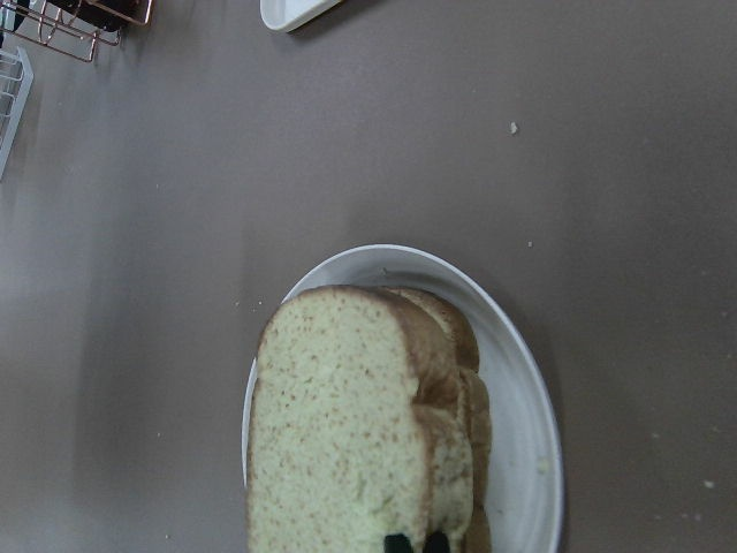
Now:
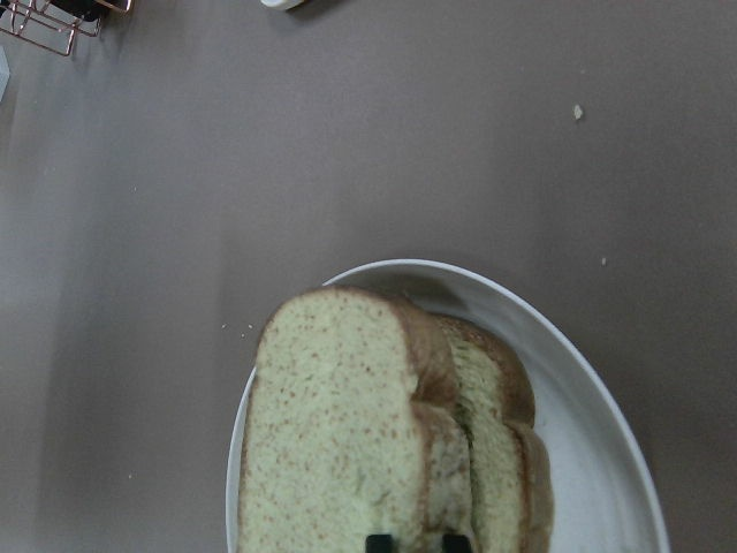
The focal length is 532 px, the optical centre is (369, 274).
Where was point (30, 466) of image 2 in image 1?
[64, 434]
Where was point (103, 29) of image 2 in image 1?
[123, 39]
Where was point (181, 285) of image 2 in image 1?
[199, 270]
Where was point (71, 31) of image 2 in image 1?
[93, 40]
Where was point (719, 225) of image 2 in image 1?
[612, 215]
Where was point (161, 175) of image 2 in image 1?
[180, 174]
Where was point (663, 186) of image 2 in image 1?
[575, 185]
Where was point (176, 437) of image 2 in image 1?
[197, 400]
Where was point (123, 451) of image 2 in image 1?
[150, 415]
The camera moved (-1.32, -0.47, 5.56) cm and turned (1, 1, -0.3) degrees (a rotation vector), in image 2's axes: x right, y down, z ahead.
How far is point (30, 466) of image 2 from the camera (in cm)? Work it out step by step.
Same point in image 1: (64, 434)
Lens distortion: small
Corrected for the turn = (64, 434) rotated by (-1, -1, 0.3) degrees = (49, 444)
Disparity in y = 444 − 466 = -22 px
Pixels from centre = 444 − 274 = 170 px
Depth = (focal length × move down − pixels from centre × move ahead) ÷ disparity = (532 × (-0.47) − 170 × 5.56) ÷ (-22) = (-250.04 − 945.2) ÷ (-22) = -1195.24 ÷ (-22) = 54.3 cm
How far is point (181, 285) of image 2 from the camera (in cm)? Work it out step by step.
Same point in image 1: (199, 270)
Lens distortion: small
Corrected for the turn = (199, 270) rotated by (-1, -1, 0.3) degrees = (189, 278)
Disparity in x = 189 − 181 = 8 px, too small to triangulate
Estimated depth ≈ 38.8 cm
